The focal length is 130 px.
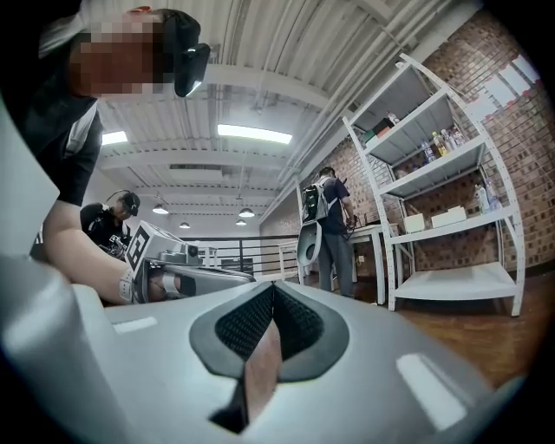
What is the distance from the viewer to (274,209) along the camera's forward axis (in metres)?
4.657

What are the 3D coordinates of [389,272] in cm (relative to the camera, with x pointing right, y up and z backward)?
(84.5, -39.5, -77.9)

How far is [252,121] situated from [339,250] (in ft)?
7.650

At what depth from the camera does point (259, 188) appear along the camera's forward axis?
4.107 m

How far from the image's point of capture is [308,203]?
130.0 centimetres

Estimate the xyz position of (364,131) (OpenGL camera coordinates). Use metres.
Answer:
(0.969, 1.001, -1.146)

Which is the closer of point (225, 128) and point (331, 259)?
point (331, 259)

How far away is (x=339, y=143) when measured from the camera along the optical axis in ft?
6.248

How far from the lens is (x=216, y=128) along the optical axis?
1.934 meters

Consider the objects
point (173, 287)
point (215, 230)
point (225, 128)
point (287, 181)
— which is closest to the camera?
point (173, 287)

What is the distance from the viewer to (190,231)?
165.27 inches

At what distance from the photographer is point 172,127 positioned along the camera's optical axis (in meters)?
1.654

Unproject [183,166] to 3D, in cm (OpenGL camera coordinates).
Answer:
(-223.9, 129.4, -258.5)

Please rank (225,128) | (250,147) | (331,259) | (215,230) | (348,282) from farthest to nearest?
(215,230)
(250,147)
(225,128)
(331,259)
(348,282)

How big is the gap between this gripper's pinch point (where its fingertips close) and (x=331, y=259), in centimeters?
130.0

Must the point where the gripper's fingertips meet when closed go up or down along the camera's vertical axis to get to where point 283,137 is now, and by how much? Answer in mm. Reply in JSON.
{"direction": "up", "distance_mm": 1286}

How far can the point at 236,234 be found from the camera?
4.652m

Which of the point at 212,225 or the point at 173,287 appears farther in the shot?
the point at 212,225

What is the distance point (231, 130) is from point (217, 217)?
3.614m

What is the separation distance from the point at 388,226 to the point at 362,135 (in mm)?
1453

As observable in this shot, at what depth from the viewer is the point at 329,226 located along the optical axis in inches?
46.77

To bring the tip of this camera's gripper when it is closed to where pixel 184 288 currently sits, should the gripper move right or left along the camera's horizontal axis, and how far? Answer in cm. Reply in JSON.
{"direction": "left", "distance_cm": 10.0}

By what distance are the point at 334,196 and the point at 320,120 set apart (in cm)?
136.1

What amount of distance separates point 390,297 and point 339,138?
2.299m

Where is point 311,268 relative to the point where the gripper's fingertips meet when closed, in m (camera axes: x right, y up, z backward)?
(0.711, -0.946, -2.503)

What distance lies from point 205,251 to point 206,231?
10.542 feet

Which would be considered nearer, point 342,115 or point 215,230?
point 342,115
